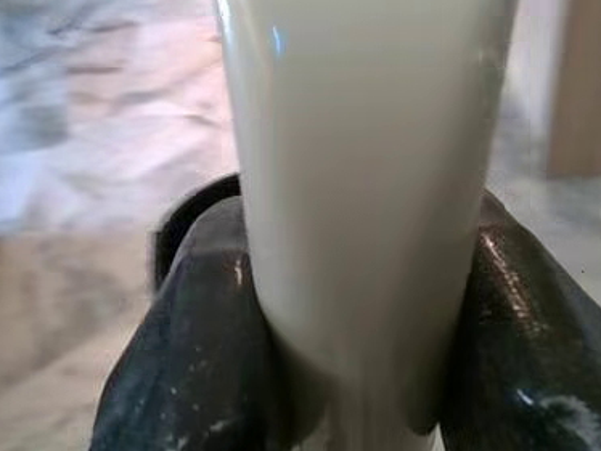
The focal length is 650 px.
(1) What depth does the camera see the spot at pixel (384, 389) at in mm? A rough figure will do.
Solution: 66 millimeters.
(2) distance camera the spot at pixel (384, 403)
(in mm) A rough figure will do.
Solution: 68 millimeters.
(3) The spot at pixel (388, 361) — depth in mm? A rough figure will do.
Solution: 64 millimeters.
